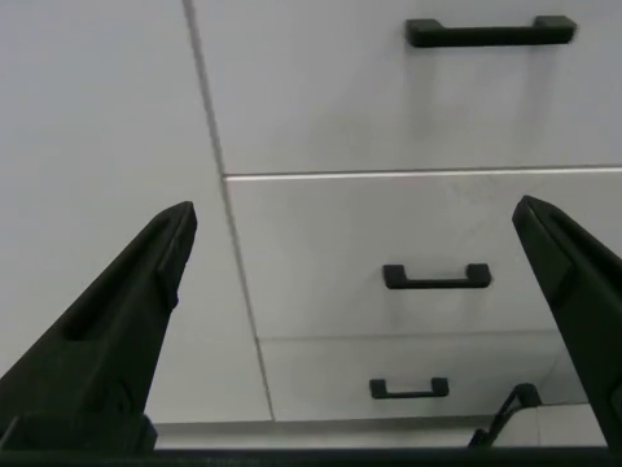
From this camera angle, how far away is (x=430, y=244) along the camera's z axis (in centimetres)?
38.0

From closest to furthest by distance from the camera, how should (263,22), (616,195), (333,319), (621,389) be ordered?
(621,389) < (263,22) < (616,195) < (333,319)

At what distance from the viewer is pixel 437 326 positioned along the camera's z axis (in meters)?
0.458

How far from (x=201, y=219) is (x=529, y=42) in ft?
0.884

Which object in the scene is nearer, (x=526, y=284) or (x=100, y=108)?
(x=100, y=108)

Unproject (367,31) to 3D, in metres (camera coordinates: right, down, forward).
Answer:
(0.036, -0.127, 0.266)

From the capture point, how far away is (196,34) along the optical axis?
0.267 m

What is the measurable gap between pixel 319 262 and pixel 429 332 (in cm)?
16.6

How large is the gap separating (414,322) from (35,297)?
0.382m

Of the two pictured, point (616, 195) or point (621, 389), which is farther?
point (616, 195)

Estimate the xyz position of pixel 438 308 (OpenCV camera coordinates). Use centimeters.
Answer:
(13.4, 7.8, 43.8)

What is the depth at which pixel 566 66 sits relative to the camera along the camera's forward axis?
0.281 metres

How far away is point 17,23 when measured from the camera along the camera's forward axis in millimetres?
263

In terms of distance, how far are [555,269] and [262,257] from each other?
30.2 cm

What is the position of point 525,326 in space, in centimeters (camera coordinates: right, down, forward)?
(24.0, 10.3, 46.0)

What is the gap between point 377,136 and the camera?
1.026ft

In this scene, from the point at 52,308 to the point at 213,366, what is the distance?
0.179 metres

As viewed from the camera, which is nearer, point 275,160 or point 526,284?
point 275,160

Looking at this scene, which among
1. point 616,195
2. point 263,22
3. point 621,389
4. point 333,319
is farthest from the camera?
point 333,319

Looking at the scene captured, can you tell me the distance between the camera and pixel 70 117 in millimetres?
301

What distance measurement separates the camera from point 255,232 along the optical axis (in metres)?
0.369

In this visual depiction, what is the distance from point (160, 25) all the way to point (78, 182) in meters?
0.143

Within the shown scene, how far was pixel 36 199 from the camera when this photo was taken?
345 mm
